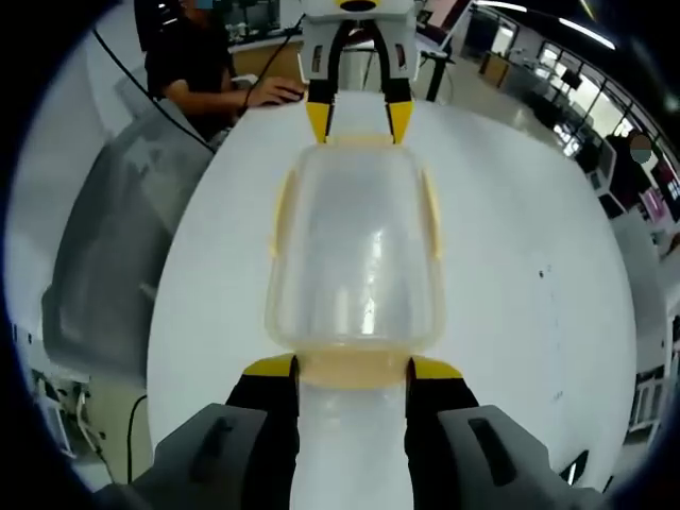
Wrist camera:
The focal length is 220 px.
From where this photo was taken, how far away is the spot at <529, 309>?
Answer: Roughly 24.6 cm.
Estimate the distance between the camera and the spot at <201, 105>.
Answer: Maybe 41.4 cm.
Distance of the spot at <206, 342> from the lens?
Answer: Looks like 21.4 cm.
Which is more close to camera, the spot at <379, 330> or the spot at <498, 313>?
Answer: The closer one is the spot at <379, 330>.
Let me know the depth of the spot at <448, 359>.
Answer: It's 22.0 cm away.
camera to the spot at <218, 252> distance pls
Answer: Estimated at 26.3 cm.
